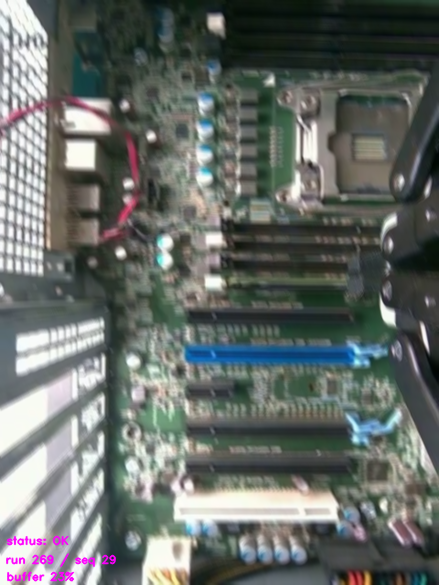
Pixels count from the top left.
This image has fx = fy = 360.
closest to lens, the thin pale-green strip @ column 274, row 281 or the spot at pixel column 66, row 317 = the spot at pixel column 66, row 317
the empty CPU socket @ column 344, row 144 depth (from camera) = 201 millimetres
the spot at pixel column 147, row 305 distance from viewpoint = 202 millimetres
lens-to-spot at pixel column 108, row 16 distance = 203 millimetres
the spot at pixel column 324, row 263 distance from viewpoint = 201 millimetres
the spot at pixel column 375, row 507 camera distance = 203 millimetres
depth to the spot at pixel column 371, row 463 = 203 millimetres
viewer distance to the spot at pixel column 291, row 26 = 202 millimetres
